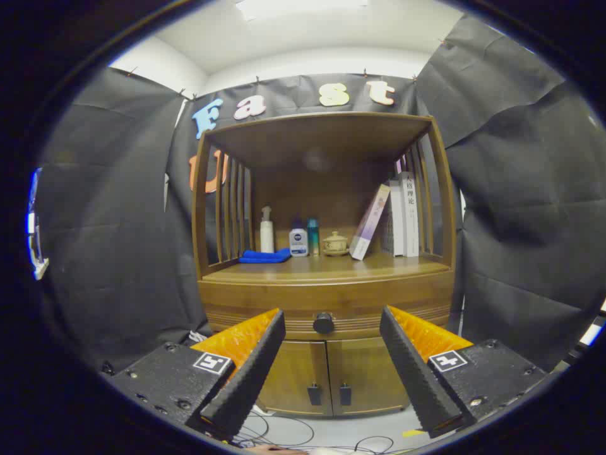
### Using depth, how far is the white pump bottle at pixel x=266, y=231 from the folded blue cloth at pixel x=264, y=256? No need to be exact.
14 centimeters

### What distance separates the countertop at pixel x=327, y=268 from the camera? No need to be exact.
47 centimeters

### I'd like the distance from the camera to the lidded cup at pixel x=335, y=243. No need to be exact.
64 centimeters

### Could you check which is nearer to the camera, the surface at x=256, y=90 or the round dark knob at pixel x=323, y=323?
the round dark knob at pixel x=323, y=323

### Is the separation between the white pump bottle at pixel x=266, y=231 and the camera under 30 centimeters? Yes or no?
no

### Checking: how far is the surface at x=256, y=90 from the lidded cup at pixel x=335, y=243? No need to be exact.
139 centimeters

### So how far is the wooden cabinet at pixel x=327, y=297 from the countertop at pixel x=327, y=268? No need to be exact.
11 centimeters

